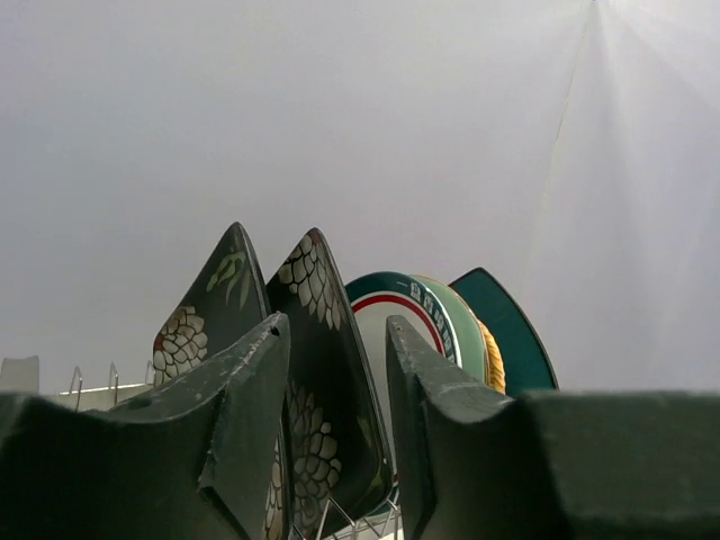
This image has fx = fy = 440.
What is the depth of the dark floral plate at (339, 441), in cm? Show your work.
Physical span ≈ 18.4 cm
Opposite edges: (312, 230), (344, 511)
Apparent span = √((344 − 312)² + (511 − 230)²) = 283 px
Depth = focal length × physical span / apparent span = 440 × 18.4 / 283 = 28.6 cm
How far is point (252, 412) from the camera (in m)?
0.097
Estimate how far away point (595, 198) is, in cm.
74.0
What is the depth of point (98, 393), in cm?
36.4
